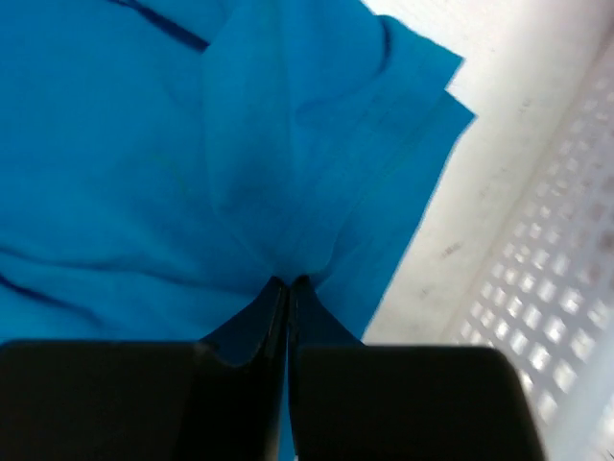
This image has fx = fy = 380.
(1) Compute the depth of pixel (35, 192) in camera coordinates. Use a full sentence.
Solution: The range from the camera to pixel (35, 192) is 15.8 cm.
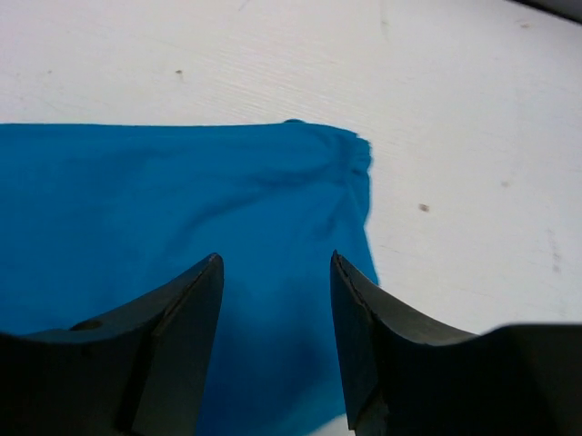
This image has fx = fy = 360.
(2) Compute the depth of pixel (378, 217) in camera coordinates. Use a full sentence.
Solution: The range from the camera to pixel (378, 217) is 25.7 cm.
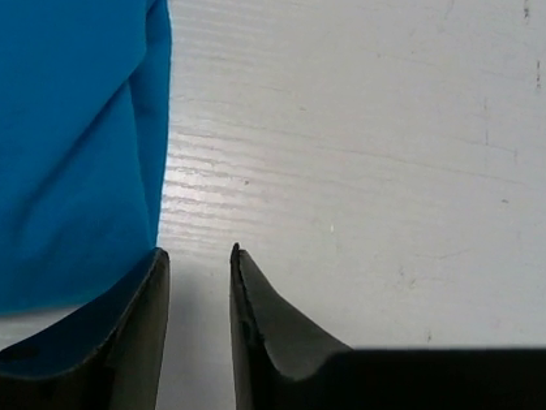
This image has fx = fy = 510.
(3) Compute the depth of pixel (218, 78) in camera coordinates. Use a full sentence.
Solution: The range from the camera to pixel (218, 78) is 19.6 cm.
